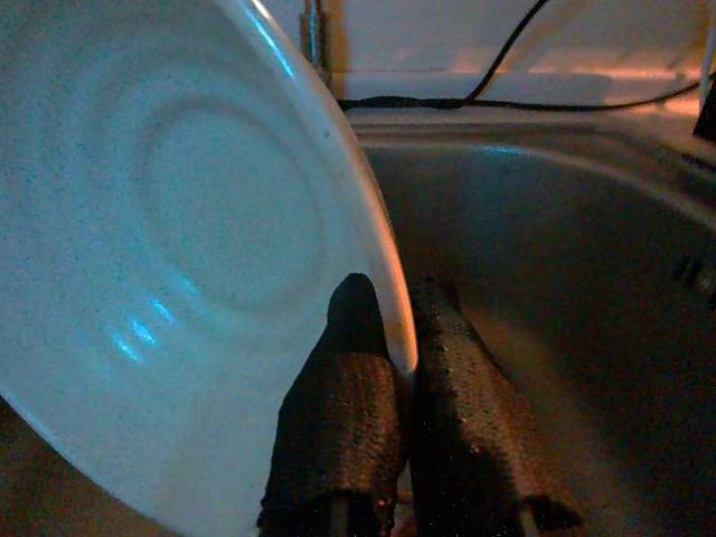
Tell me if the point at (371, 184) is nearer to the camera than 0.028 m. No.
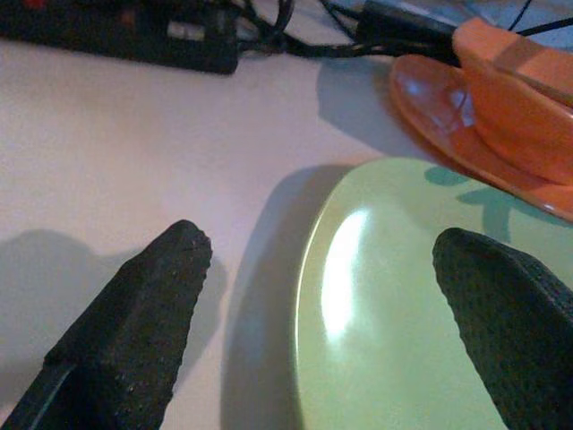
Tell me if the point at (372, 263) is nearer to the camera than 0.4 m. Yes.
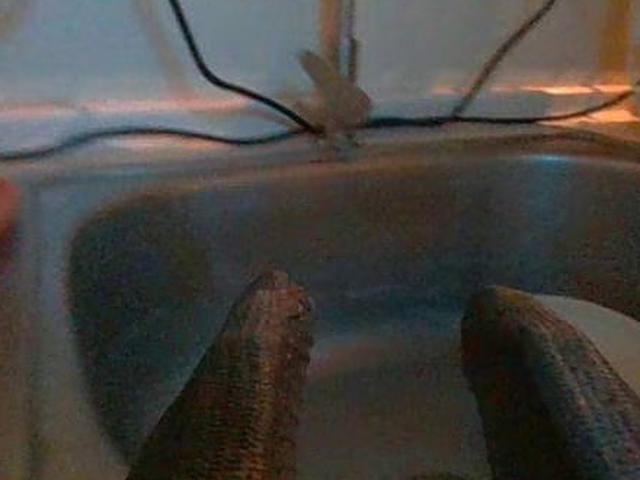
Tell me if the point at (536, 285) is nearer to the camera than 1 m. Yes.
